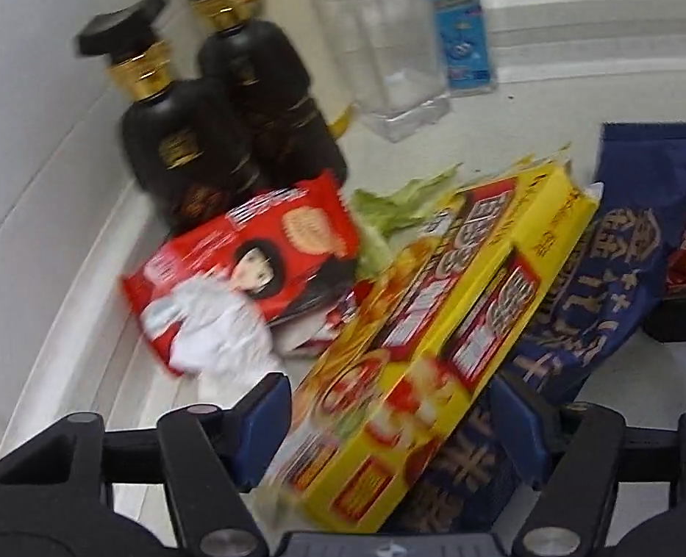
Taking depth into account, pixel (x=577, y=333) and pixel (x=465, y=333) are 45 millimetres apart.
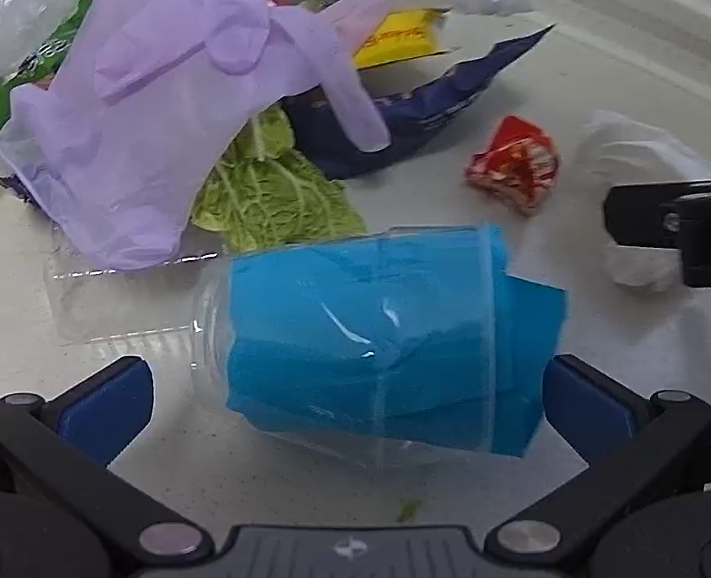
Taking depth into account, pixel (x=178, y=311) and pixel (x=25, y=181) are 74 millimetres apart.
